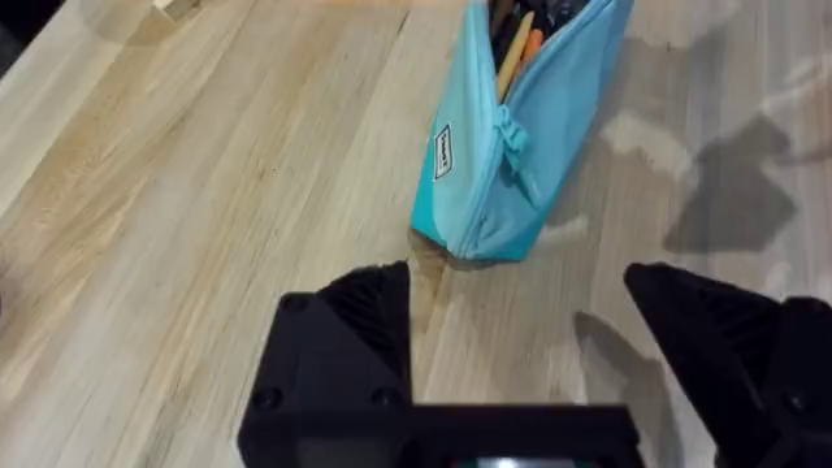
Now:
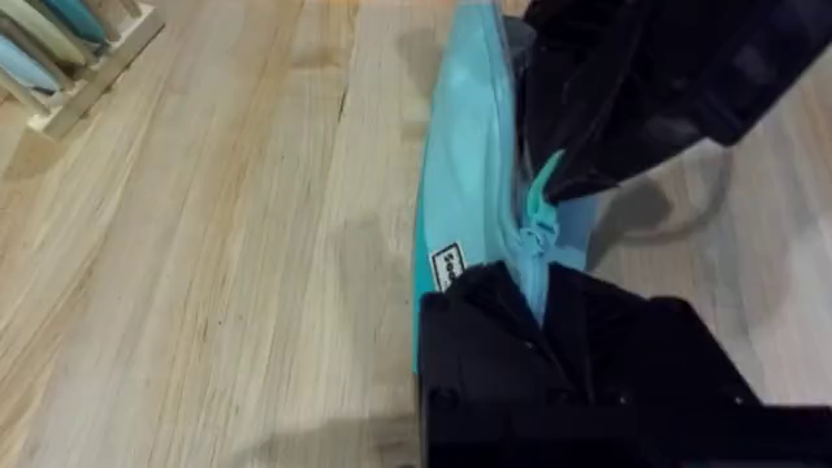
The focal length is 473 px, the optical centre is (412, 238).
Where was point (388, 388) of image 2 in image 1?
[395, 236]
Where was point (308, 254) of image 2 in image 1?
[352, 131]
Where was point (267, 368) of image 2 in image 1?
[304, 207]
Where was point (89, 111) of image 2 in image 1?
[200, 2]
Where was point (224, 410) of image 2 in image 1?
[266, 230]
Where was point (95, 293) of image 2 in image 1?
[184, 134]
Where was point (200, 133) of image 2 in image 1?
[284, 30]
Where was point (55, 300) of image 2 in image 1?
[154, 135]
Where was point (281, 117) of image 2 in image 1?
[351, 26]
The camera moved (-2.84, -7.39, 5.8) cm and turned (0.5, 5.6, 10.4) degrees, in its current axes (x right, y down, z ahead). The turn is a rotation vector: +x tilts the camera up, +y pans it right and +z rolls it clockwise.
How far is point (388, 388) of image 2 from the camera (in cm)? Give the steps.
Same point in image 1: (395, 236)
Lens distortion: small
Without the rotation = (395, 236) rotated by (-0.5, -5.6, -10.4) degrees = (349, 247)
Shift in y = 247 − 388 = -141 px
Pixels from centre = 247 − 238 = 9 px
Depth = (focal length × move down − pixels from centre × move ahead) ÷ shift = (473 × (-7.39) − 9 × 5.8) ÷ (-141) = (-3495.47 − 52.2) ÷ (-141) = -3547.67 ÷ (-141) = 25.2 cm
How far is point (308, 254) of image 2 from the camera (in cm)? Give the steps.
Same point in image 1: (352, 131)
Lens distortion: small
Without the rotation = (352, 131) rotated by (-0.5, -5.6, -10.4) degrees = (286, 150)
Shift in y = 150 − 254 = -104 px
Pixels from centre = 150 − 238 = -88 px
Depth = (focal length × move down − pixels from centre × move ahead) ÷ shift = (473 × (-7.39) − (-88) × 5.8) ÷ (-104) = (-3495.47 − (-510.4)) ÷ (-104) = -2985.07 ÷ (-104) = 28.7 cm
